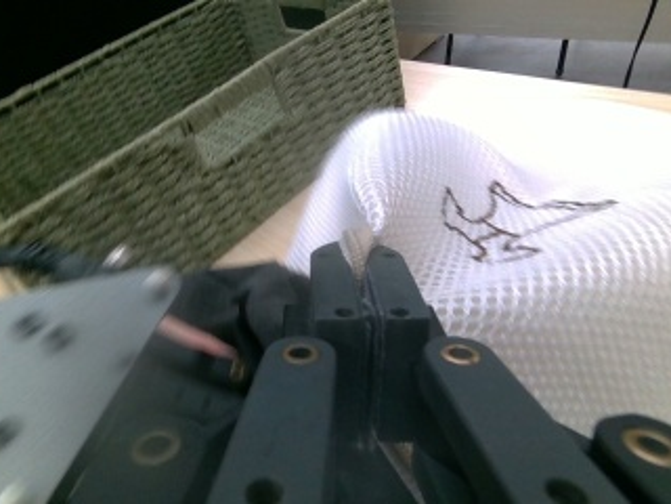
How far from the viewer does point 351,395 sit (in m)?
0.082

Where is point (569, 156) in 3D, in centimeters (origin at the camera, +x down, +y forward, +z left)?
(-7.2, 35.3, -17.7)

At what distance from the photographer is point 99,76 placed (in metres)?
0.483

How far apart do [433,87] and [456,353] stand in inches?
18.08

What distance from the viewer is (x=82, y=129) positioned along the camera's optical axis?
0.490m

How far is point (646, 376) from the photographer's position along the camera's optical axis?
0.462ft

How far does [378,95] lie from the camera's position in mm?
434

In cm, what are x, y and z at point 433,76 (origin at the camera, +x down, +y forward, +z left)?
(-19.0, 49.8, -10.5)

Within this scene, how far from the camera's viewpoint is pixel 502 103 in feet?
1.408

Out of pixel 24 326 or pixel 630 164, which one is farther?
pixel 630 164

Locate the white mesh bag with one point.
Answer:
[583, 276]

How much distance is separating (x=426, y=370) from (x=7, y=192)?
53.4cm

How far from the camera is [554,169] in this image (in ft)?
1.138

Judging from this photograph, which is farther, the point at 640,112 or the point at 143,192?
the point at 640,112

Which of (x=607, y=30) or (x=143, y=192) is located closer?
(x=143, y=192)

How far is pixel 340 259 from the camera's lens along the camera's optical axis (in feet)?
0.348

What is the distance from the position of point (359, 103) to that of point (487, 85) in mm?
138

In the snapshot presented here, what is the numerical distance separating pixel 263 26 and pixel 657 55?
1.194 meters
